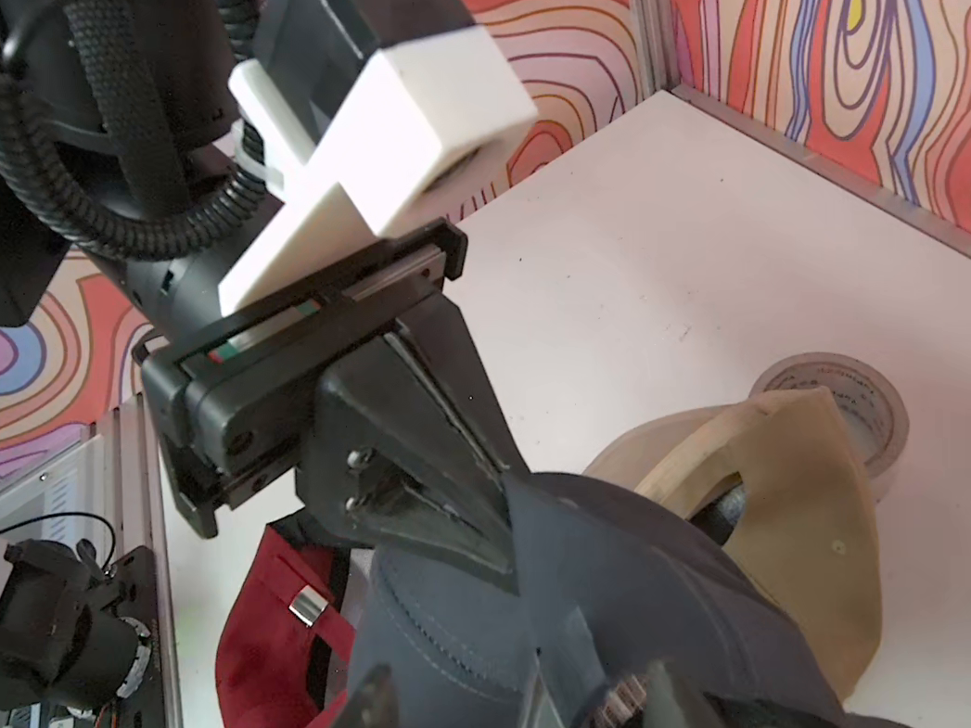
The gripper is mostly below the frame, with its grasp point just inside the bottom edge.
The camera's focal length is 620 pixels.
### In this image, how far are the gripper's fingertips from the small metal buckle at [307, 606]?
15.3 inches.

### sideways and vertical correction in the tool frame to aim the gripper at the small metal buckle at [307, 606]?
6.1 inches left, 10.2 inches down.

